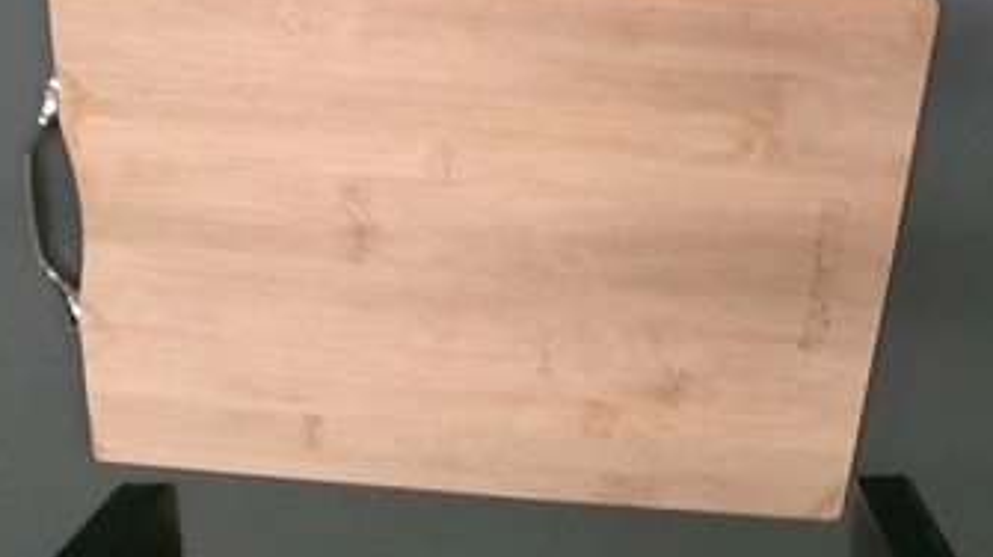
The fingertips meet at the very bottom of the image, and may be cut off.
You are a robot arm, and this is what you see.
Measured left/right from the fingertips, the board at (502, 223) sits 26 millimeters to the left.
